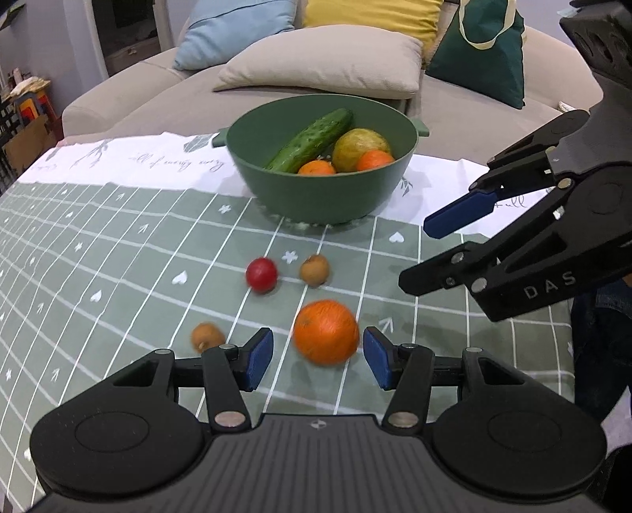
[request] If the robot must leave behind whichever item appears nearer the bottom of the photo, which of the red fruit at (262, 273) or the yellow-green fruit at (356, 141) does it take?
[reply] the yellow-green fruit
[request] Using screen coordinates where y increases downward, is the dy needed to move a cursor from the yellow-green fruit at (356, 141) to the red fruit at (262, 273) negative or positive?
[reply] positive
[request] Would a person facing the camera need to reach to their right to get the green bag at (488, 66)?
[reply] no
